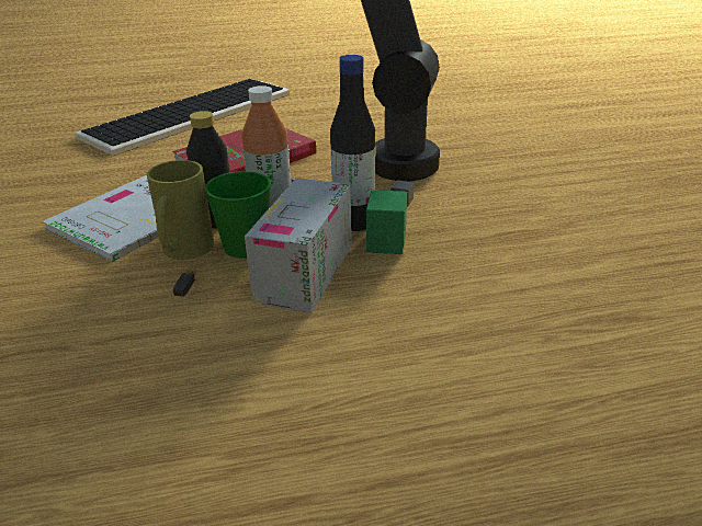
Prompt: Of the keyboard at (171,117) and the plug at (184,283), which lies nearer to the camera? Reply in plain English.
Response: Comparing the keyboard at (171,117) and the plug at (184,283), the smaller distance from the camera belongs to the plug.

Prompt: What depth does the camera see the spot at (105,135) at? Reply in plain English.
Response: The range from the camera to the spot at (105,135) is 45.8 in.

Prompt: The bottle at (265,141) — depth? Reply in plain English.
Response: Seen from the camera, the bottle at (265,141) lies at a depth of 32.2 in.

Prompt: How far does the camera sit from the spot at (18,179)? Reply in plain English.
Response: Relative to the camera, the spot at (18,179) sits at a depth of 41.2 in.

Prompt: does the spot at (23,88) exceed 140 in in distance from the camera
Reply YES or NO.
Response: NO

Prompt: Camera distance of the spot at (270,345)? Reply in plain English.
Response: The spot at (270,345) has a depth from the camera of 26.7 in.

